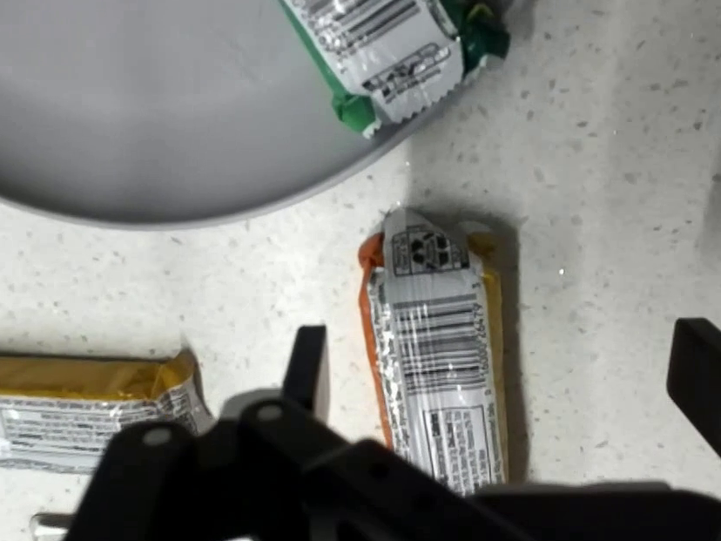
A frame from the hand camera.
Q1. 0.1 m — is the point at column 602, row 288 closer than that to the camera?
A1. nope

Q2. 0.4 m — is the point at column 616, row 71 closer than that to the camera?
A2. yep

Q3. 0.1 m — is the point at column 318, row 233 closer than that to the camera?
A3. nope

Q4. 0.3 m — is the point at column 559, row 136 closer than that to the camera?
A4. yep

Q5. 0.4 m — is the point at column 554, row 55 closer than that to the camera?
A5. yep

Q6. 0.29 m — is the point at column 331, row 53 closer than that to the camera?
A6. yep

